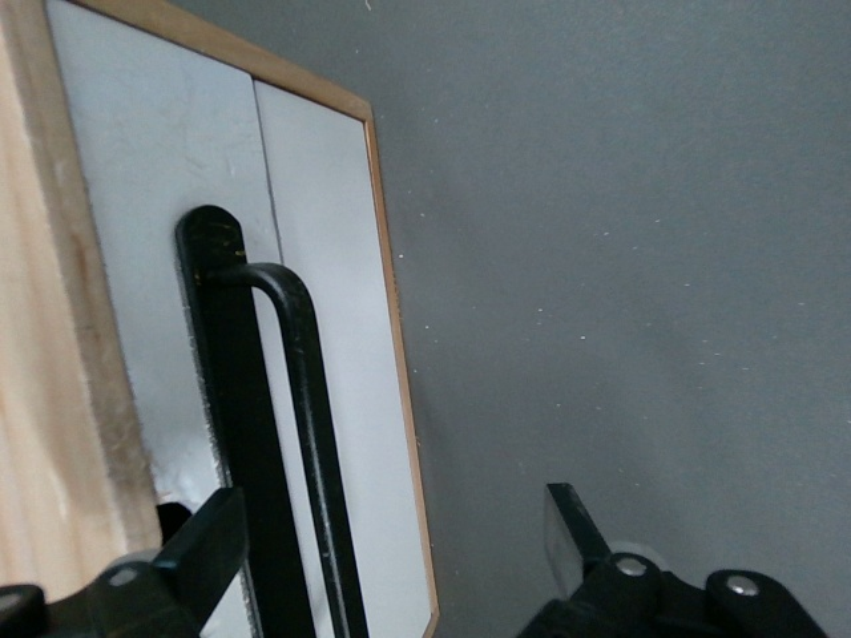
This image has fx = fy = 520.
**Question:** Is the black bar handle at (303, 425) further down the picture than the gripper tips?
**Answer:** No

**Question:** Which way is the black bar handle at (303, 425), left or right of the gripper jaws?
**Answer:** Left

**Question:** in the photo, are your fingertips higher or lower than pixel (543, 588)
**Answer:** Higher

